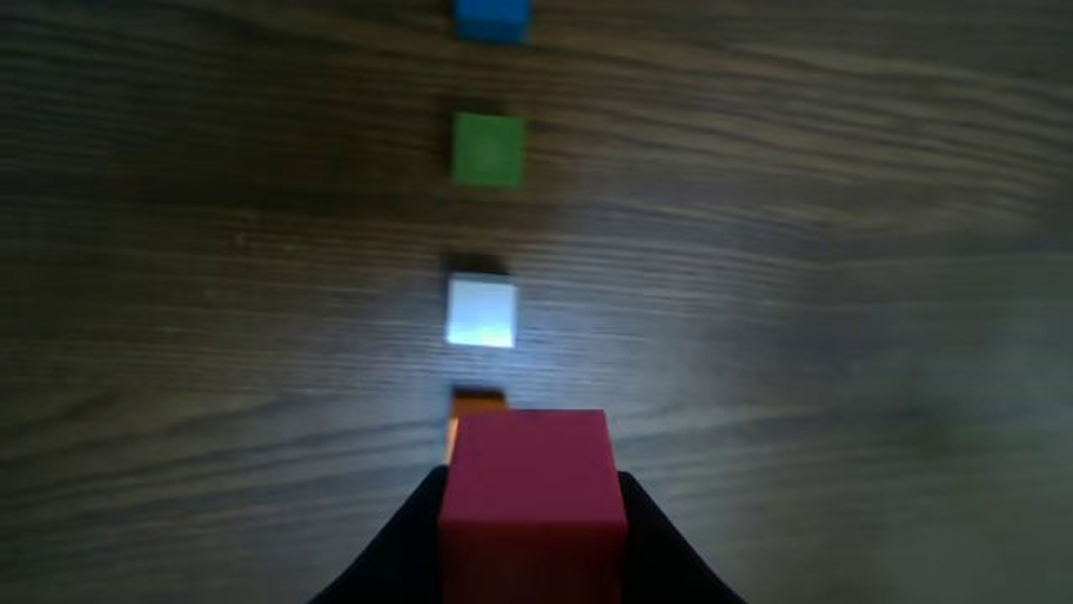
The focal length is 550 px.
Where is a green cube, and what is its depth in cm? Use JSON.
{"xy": [490, 135], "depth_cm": 20.3}
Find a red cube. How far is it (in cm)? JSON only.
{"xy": [530, 512], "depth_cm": 7.4}
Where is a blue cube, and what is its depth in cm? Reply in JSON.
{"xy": [487, 27], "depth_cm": 20.6}
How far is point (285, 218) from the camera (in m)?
0.226
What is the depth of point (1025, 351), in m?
0.276
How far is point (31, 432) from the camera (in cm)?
23.1
